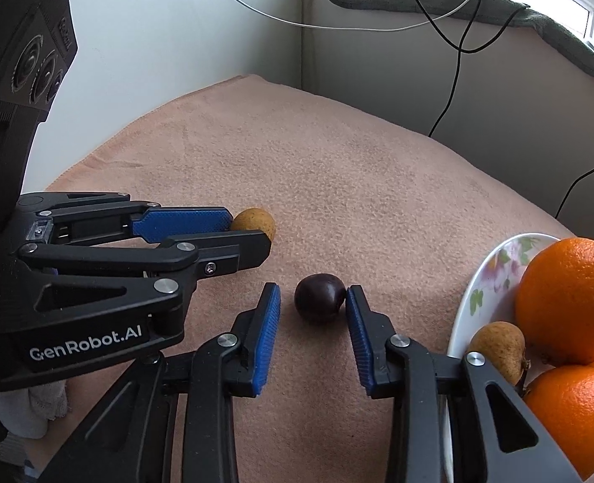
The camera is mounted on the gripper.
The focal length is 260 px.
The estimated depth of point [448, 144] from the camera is 31.3 cm.
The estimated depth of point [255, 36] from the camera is 28.9 cm.
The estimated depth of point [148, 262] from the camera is 7.2 cm.
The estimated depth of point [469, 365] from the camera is 6.1 cm.
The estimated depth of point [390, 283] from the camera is 13.3 cm.
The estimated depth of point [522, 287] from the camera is 9.2 cm.
